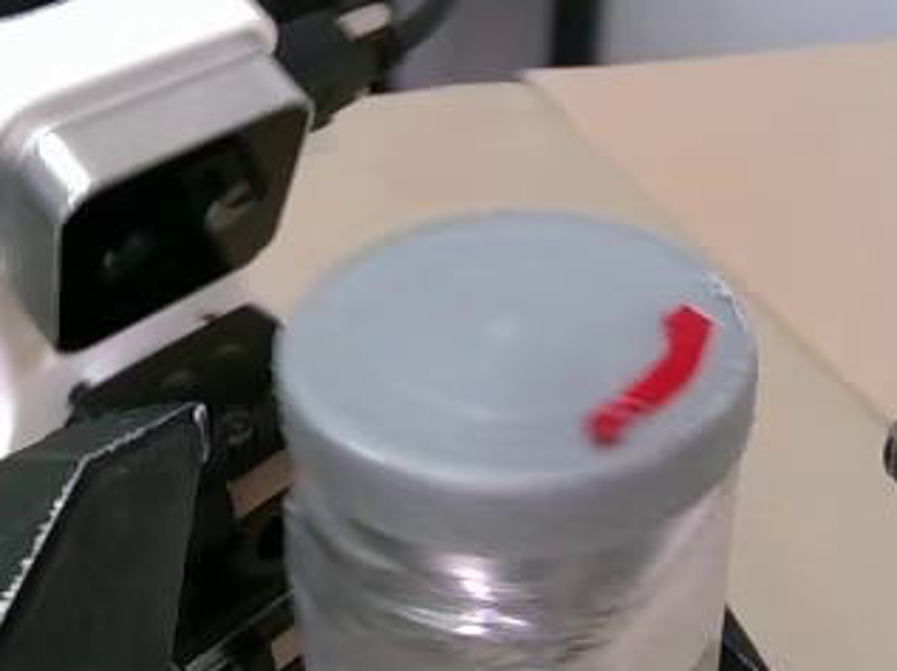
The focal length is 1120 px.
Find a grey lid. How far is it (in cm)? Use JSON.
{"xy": [448, 366], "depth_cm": 11.0}
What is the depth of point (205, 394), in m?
0.18
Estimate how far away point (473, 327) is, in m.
0.12
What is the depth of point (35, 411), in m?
0.17
